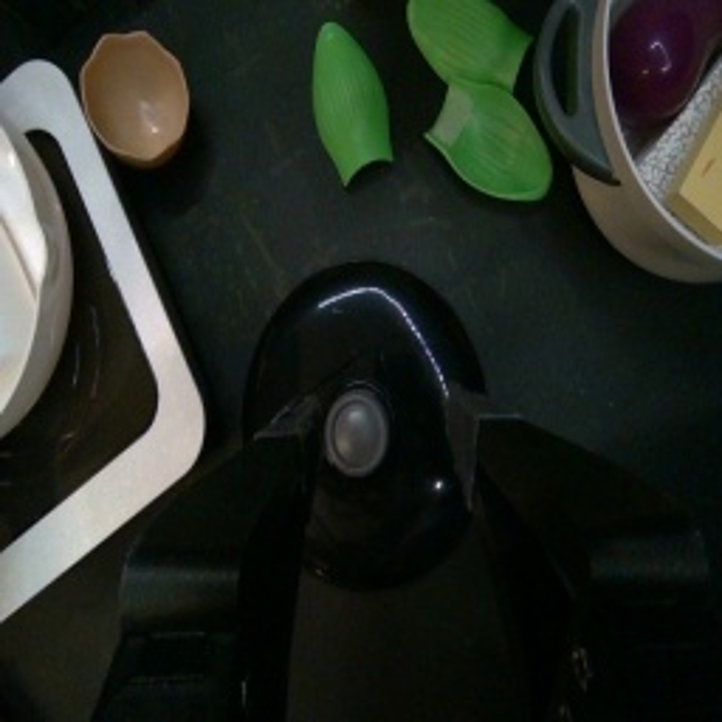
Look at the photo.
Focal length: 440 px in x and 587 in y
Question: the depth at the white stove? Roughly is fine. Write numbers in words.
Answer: Nineteen centimetres.

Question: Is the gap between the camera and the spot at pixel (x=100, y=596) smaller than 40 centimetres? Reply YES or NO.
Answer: YES.

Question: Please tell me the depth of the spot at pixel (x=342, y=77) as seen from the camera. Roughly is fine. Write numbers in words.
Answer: Nineteen centimetres.

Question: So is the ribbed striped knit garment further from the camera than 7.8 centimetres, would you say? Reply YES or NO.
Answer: No ribbed striped knit garment in this image.

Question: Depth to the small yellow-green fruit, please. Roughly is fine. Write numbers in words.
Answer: Not visible.

